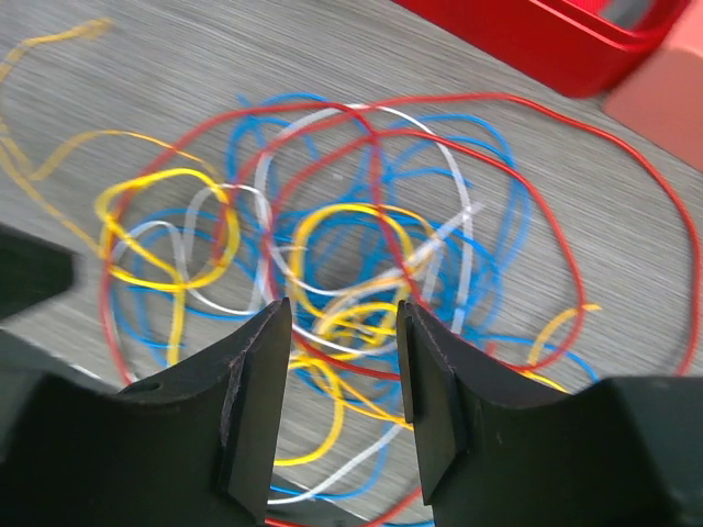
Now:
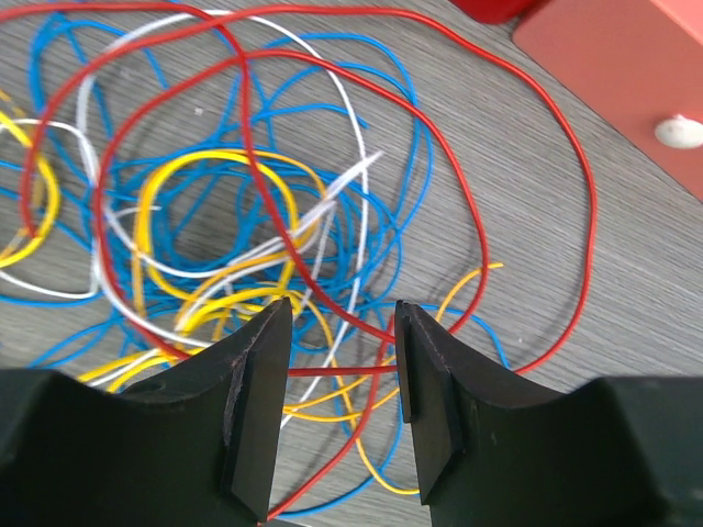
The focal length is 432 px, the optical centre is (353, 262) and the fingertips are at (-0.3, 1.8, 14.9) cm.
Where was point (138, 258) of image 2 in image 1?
[290, 281]
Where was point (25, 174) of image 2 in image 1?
[218, 222]
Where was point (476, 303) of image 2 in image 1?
[571, 341]
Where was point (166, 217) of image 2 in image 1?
[309, 257]
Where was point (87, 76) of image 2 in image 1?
[263, 155]
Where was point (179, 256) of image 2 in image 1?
[318, 284]
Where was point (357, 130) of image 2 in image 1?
[462, 188]
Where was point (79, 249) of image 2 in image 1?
[247, 279]
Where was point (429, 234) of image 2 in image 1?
[527, 276]
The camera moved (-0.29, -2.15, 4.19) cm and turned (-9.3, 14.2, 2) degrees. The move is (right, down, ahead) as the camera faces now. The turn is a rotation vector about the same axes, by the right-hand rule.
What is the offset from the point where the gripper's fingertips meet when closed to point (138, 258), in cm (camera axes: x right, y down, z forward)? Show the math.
Match in image 1: (290, 281)
Lens distortion: small
Without the rotation = (290, 281) rotated by (9.3, -14.2, -2) degrees = (173, 213)
Disparity in y = 213 - 258 = -45 px
Pixels from centre = 213 - 262 = -49 px
Depth = (focal length × move down - pixels from centre × move ahead) / disparity = (432 × (-2.15) - (-49) × 4.19) / (-45) = (-928.8 - (-205.31)) / (-45) = -723.49 / (-45) = 16.1 cm
Right of the camera = (x - centre x) × depth / focal length = (138 - 353) × 16.1 / 432 = -8.0 cm
Down from the camera = (y - centre y) × depth / focal length = (258 - 262) × 16.1 / 432 = -0.1 cm
From the fingertips = (right, down, depth) - fingertips = (-8.0, -0.1, 16.1) - (-0.3, 1.8, 14.9) = (-7.7, -1.9, 1.2) cm
Between the fingers? no
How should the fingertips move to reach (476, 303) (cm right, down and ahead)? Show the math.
Match in image 1: (571, 341)
Lens distortion: small
Without the rotation = (571, 341) rotated by (9.3, -14.2, -2) degrees = (448, 261)
Disparity in y = 261 - 303 = -42 px
Pixels from centre = 261 - 262 = -1 px
Depth = (focal length × move down - pixels from centre × move ahead) / disparity = (432 × (-2.15) - (-1) × 4.19) / (-42) = (-928.8 - (-4.19)) / (-42) = -924.61 / (-42) = 22.0 cm
Right of the camera = (x - centre x) × depth / focal length = (476 - 353) × 22.0 / 432 = 6.3 cm
Down from the camera = (y - centre y) × depth / focal length = (303 - 262) × 22.0 / 432 = 2.1 cm
From the fingertips = (right, down, depth) - fingertips = (6.3, 2.1, 22.0) - (-0.3, 1.8, 14.9) = (6.6, 0.3, 7.1) cm
Between the fingers? no
